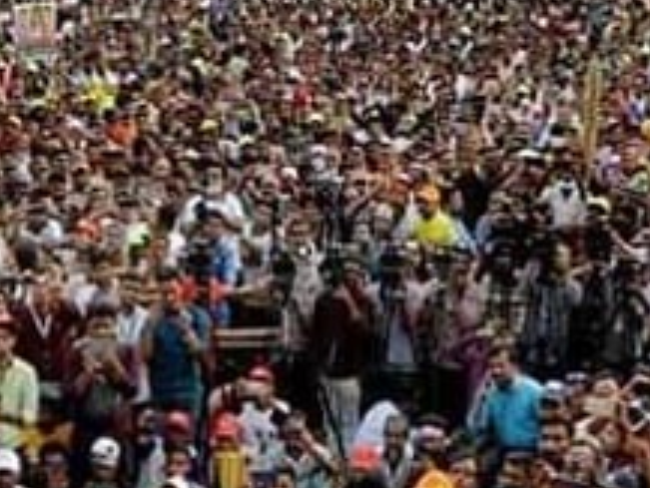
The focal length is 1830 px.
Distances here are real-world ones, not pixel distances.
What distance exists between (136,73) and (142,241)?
9445 millimetres

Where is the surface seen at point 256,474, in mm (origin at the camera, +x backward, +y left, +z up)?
(-7133, 268, -900)

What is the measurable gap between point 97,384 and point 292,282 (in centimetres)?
178

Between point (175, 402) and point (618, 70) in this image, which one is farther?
point (618, 70)

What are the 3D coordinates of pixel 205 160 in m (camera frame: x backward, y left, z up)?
(-13.00, 0.85, 0.59)

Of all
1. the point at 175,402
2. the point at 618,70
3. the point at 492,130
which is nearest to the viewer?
the point at 175,402

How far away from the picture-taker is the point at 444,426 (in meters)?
8.00

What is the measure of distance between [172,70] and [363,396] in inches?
432

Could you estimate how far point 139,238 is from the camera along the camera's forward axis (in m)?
10.2

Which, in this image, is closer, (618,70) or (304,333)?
(304,333)

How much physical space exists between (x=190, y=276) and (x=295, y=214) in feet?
6.37

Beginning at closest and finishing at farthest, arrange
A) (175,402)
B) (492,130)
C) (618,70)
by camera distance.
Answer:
1. (175,402)
2. (492,130)
3. (618,70)

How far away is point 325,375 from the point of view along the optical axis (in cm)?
886

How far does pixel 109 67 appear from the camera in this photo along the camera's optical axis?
19566mm

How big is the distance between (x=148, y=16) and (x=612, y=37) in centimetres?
670

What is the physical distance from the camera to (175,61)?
20321mm

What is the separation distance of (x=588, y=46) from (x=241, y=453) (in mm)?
14919

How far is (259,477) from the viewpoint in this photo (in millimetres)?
7091

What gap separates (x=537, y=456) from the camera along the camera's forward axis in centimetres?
714

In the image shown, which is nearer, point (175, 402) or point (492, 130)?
point (175, 402)

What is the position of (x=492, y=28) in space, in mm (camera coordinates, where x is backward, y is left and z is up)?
(-23153, -2041, 2651)

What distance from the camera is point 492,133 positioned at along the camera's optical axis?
15.2 metres

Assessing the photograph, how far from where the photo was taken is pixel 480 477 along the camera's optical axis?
7.39 metres
